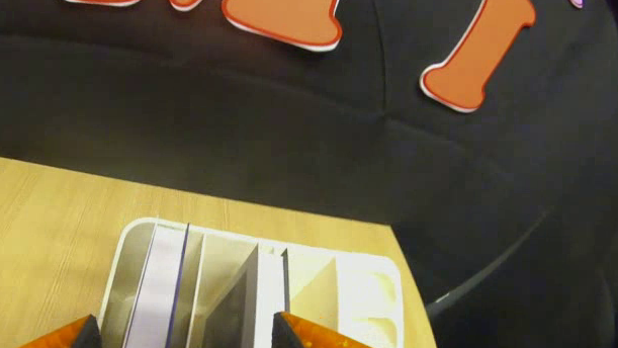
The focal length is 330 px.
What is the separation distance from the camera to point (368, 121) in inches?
20.95

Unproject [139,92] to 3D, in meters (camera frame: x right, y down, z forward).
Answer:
(-0.240, -0.142, 0.416)

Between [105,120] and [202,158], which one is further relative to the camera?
[202,158]

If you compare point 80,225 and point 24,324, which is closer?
point 24,324

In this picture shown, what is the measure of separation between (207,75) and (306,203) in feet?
1.241

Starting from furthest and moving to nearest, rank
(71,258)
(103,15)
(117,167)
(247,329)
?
(117,167) → (71,258) → (103,15) → (247,329)

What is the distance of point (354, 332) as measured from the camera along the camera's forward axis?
0.359m

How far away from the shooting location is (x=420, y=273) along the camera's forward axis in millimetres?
994

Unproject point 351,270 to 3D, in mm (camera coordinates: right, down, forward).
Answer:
(62, 135, 402)

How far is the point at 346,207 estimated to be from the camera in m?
0.719

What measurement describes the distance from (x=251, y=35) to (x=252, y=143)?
0.210 meters

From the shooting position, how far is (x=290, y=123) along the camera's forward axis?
1.676 feet

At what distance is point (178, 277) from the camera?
0.224 metres

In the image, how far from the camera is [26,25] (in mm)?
278

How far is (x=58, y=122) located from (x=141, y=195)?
22.7cm

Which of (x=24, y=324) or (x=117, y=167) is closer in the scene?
(x=24, y=324)

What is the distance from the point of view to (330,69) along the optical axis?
0.441 meters

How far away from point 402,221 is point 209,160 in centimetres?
50.7

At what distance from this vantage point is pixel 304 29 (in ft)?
1.265

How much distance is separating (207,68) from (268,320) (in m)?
0.359

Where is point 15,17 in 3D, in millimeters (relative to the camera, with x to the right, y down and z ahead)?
(-367, -269, 261)

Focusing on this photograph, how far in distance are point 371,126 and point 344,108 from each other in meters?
0.068

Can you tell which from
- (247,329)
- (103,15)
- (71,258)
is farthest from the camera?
(71,258)
